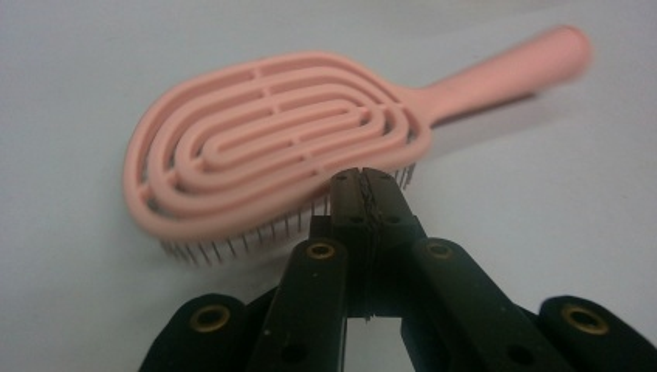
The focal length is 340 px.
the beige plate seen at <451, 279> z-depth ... Not in view.
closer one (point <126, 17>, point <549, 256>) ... Point <549, 256>.
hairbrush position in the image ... <271, 143>
